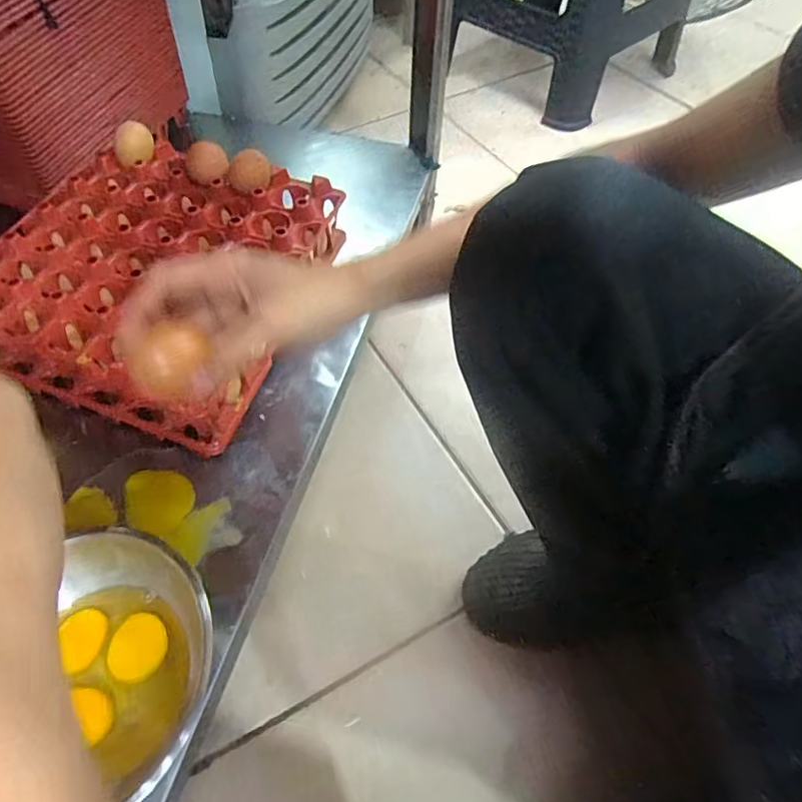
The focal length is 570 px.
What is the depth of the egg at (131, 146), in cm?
60.6
